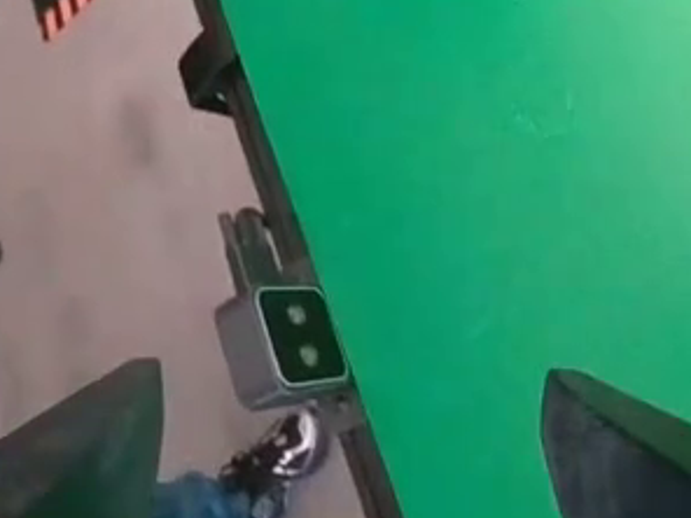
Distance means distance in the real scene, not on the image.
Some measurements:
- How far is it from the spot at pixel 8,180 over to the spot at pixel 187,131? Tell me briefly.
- Straight line: 62.9cm.
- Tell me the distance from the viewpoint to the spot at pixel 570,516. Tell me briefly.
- Looks like 10.0cm.
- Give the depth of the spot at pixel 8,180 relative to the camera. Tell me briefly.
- 181.3cm.
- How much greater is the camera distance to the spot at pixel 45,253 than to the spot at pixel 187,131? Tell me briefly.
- 24.0cm behind.
